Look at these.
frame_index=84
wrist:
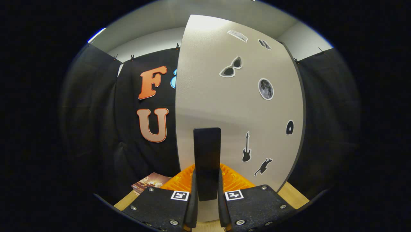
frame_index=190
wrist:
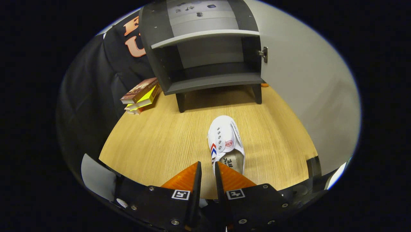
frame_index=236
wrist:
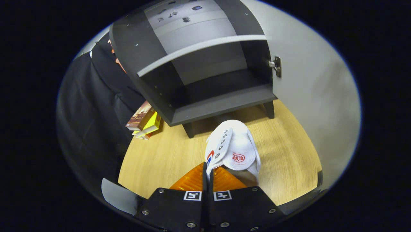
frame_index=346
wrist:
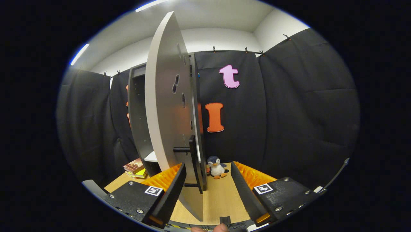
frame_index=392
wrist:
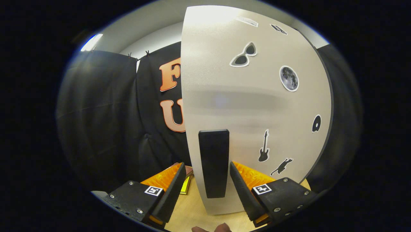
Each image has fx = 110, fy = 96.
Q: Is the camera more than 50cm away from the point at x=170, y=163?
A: yep
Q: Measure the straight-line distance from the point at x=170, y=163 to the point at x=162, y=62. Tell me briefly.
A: 123.4cm
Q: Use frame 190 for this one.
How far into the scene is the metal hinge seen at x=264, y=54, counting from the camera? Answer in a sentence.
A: The depth is 22.6cm.
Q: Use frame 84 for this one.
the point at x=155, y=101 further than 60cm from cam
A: yep
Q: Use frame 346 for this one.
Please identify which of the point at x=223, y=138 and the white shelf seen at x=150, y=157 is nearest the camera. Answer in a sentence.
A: The white shelf seen at x=150, y=157 is closest.
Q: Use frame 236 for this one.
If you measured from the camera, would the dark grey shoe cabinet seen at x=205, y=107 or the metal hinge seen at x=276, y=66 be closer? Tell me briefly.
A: The metal hinge, I think.
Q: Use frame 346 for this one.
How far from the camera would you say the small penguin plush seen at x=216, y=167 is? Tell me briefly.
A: Looks like 74.7cm.
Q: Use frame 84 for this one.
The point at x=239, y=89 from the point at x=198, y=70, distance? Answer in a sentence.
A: They're about 8.7cm apart.
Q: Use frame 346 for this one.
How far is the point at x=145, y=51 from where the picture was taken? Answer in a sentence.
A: The camera is 98.8cm from the point at x=145, y=51.
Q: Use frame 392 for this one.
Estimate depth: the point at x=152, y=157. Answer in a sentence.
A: I'd say 100.9cm.
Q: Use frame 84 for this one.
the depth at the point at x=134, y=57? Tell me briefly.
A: 87.6cm.
